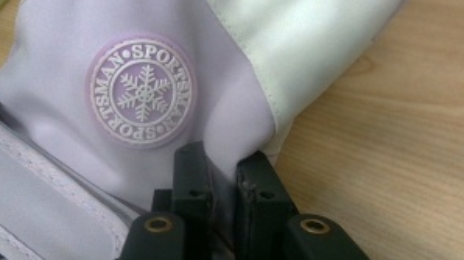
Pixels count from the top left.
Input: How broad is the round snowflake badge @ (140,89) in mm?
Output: 25 mm
